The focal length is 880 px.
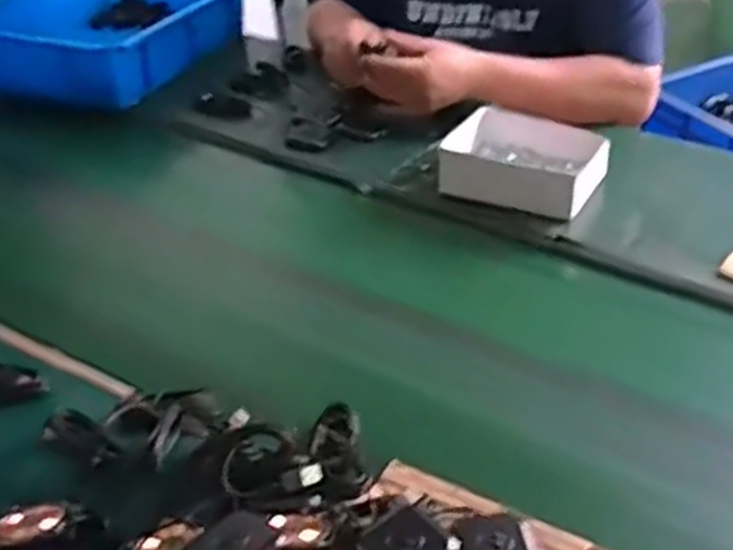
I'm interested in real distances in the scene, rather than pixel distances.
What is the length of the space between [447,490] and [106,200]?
886mm

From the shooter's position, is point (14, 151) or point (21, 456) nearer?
point (21, 456)

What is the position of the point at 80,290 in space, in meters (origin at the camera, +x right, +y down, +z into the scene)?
(-0.424, 0.023, 1.431)

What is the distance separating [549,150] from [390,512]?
2.035 feet

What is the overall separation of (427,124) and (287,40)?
0.389 metres

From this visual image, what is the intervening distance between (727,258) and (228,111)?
0.715m

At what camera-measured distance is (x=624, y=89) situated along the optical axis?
116.8 cm

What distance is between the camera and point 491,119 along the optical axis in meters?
1.120

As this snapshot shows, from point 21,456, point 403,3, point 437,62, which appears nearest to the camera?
point 21,456

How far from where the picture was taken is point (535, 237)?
989 millimetres

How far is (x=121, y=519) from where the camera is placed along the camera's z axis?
67.4 centimetres

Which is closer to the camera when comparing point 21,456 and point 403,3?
point 21,456

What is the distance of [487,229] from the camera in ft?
3.393

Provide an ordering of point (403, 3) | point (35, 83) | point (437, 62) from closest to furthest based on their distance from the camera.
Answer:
point (437, 62) < point (35, 83) < point (403, 3)

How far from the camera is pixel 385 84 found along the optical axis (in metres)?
1.184

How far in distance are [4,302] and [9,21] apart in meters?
0.413

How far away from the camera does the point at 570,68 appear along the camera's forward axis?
1149 millimetres

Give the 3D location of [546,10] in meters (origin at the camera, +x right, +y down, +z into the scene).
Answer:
(0.268, -0.390, 1.273)

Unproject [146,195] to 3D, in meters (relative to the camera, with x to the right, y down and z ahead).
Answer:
(-0.319, -0.120, 1.385)

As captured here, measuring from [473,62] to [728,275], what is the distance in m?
0.452

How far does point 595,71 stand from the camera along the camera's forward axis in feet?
3.794

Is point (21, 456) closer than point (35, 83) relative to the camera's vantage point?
Yes

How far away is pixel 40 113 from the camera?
1.439 meters
